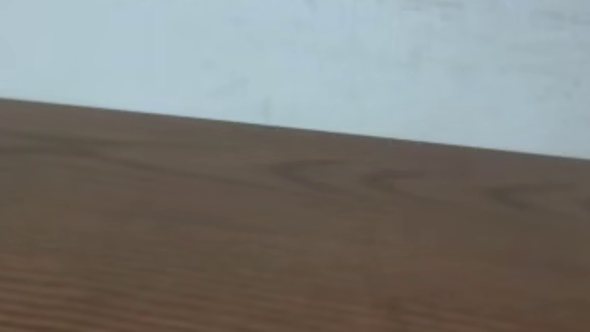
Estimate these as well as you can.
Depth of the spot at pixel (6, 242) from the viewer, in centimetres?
39.5 centimetres
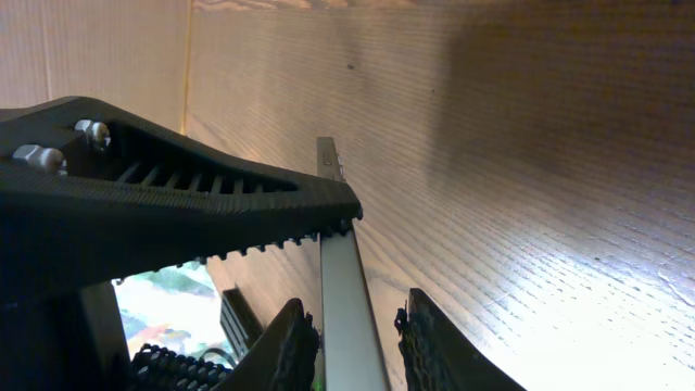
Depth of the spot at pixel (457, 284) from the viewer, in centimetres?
21.1 centimetres
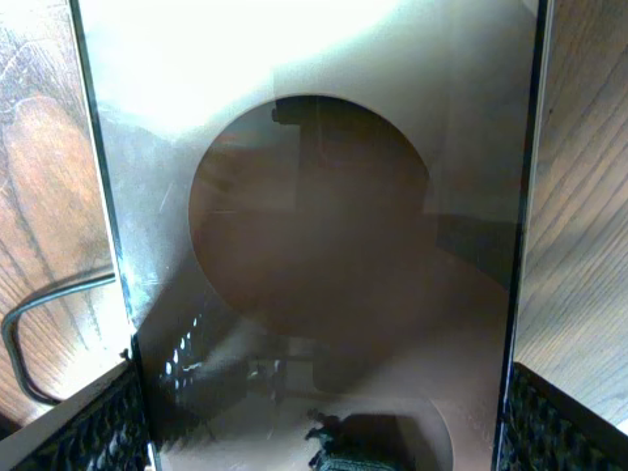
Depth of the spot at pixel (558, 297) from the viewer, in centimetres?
31.5 centimetres
